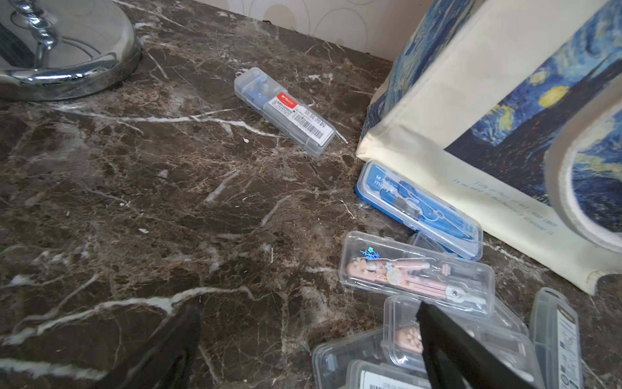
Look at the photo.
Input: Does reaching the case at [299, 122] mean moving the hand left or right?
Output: In this image, the case at [299, 122] sits on the gripper's left.
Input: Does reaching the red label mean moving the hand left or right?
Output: In this image, the red label sits on the gripper's left.
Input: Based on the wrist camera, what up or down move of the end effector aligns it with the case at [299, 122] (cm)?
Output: The up/down offset of the case at [299, 122] from the tool axis, in the tool frame, is 4.5 cm up.
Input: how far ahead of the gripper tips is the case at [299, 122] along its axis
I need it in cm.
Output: For the fingertips to be even with the case at [299, 122], the arm must advance 19.0 cm.
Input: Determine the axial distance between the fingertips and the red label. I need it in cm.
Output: The gripper's remaining advance to be level with the red label is 21.2 cm.
